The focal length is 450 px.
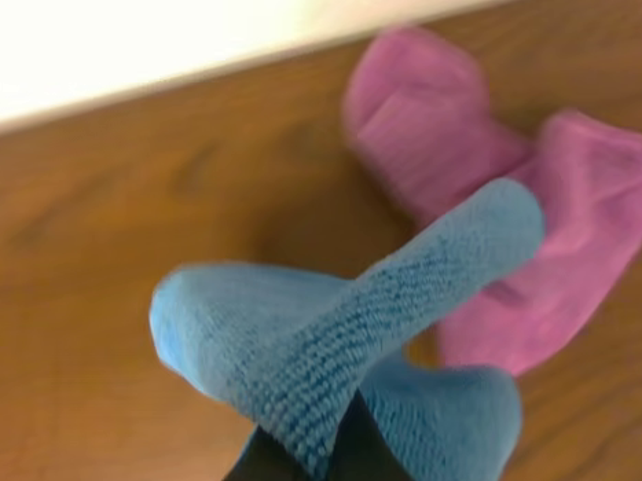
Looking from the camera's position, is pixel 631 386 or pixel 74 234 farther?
pixel 74 234

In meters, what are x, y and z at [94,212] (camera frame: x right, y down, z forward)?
(-0.181, -0.022, 0.350)

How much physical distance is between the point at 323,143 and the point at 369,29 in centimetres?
10.8

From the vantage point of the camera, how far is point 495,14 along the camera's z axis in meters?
0.354

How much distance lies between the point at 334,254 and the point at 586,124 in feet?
0.602

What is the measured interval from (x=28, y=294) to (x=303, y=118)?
0.254 metres

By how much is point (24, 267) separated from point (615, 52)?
0.482 m

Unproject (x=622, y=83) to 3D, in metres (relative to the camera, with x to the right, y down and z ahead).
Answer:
(0.219, -0.115, 0.328)

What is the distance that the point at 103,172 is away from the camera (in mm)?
358

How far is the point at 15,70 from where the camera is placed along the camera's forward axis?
0.351 meters

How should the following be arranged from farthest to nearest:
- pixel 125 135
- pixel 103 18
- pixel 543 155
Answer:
pixel 125 135 → pixel 103 18 → pixel 543 155

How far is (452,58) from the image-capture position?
0.331 m

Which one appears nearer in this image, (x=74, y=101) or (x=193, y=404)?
(x=193, y=404)

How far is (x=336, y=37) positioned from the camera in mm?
366

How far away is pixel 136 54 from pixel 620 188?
1.217ft

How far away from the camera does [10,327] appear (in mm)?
333

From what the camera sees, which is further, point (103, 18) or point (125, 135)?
point (125, 135)

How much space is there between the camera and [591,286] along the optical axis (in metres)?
0.278

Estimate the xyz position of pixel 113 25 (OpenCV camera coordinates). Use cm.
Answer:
(-16.1, -16.7, 33.8)

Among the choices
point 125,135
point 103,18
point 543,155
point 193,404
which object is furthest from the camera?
point 125,135

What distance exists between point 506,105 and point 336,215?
151 mm

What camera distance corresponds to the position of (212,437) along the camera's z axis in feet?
0.974

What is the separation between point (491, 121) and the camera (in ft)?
0.987
